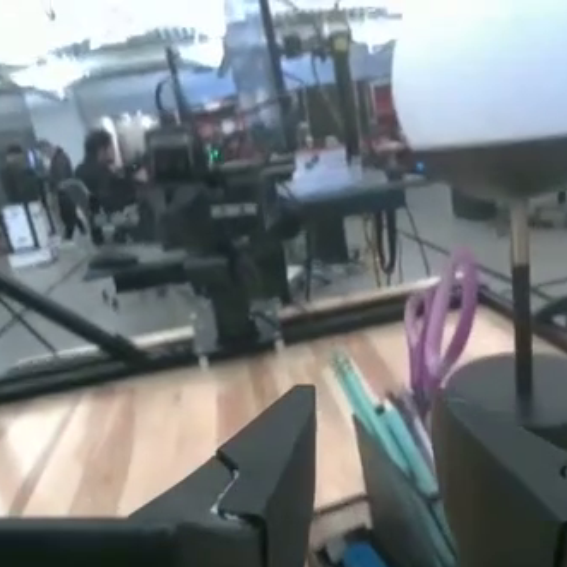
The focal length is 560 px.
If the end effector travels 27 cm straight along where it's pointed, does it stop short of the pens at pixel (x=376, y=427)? no
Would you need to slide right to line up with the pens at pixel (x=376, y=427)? yes
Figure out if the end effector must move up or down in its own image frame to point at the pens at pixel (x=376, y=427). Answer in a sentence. For the fingers to point right at the pens at pixel (x=376, y=427), the wrist-cam view says move down.
